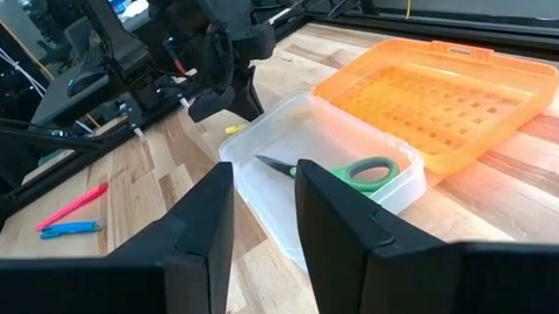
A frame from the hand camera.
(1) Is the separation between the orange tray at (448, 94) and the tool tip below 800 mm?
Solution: Yes
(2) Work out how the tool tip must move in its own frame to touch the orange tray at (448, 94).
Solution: Right by 217 mm; down by 64 mm; forward by 269 mm
